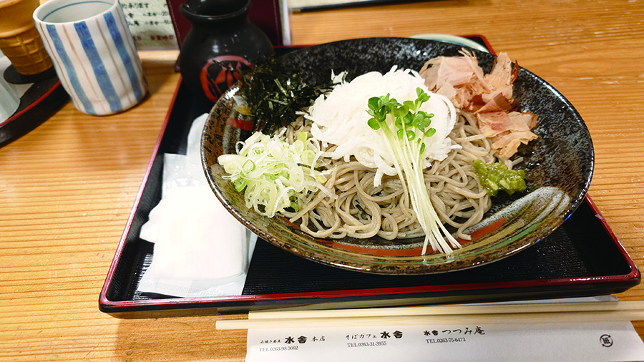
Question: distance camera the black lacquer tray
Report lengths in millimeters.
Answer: 276 millimeters

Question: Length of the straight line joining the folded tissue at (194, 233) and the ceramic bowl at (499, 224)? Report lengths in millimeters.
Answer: 193 millimeters

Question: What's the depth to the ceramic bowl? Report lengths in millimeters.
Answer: 274 millimeters

